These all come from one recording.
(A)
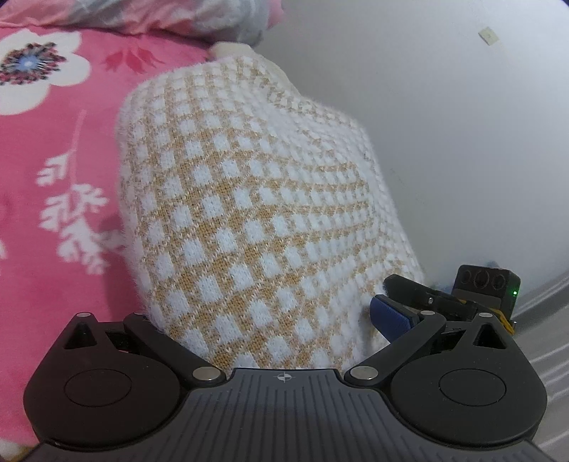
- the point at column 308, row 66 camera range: 127.6 cm
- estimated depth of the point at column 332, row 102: 128.7 cm
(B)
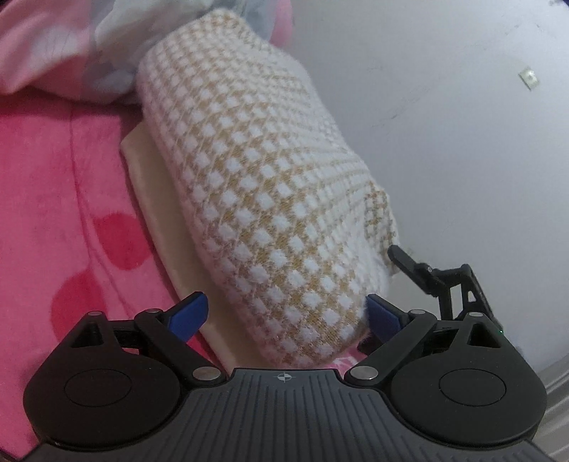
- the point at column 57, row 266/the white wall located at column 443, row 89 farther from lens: The white wall located at column 443, row 89
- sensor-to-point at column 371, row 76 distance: 91.2 cm
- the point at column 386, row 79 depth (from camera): 88.7 cm
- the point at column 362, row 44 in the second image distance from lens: 88.8 cm
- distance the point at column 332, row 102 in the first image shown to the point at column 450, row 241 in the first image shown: 95.2 cm
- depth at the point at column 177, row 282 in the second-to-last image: 8.8 cm
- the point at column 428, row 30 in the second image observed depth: 73.9 cm
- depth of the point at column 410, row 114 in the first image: 110.0 cm
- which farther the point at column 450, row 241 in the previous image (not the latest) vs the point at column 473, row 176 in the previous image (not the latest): The point at column 450, row 241 in the previous image (not the latest)
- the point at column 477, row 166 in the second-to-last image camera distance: 101.0 cm
